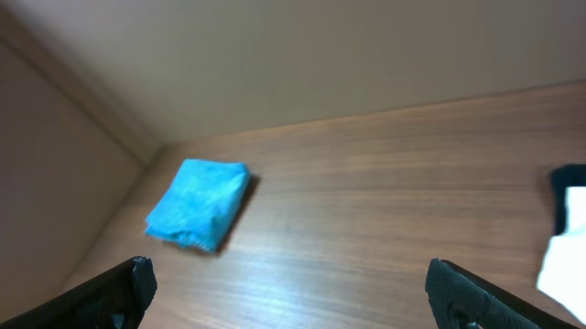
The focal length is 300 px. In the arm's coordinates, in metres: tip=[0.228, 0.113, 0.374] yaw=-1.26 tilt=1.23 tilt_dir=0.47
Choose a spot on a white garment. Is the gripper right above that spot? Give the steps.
White garment: at (562, 275)
Spot straight below the gripper: below the image
Error right in the image ≈ 0.191 m
Error up in the image ≈ 0.112 m
Image right, in the arm's axes = (cos(yaw), sin(yaw)) = (cos(-1.26), sin(-1.26)) = (0.306, -0.952)
Image up, in the arm's axes = (-sin(yaw), cos(yaw)) = (0.952, 0.306)
Move = error right × image right + error up × image up = 0.191 × (0.306, -0.952) + 0.112 × (0.952, 0.306) = (0.165, -0.148) m
Goal = tip + move = (0.228, 0.113) + (0.165, -0.148) = (0.393, -0.035) m
Distance to move = √(0.165² + (-0.148)²) = 0.222 m
Lined up (within 0.02 m)? 0.222 ≥ 0.02, so no
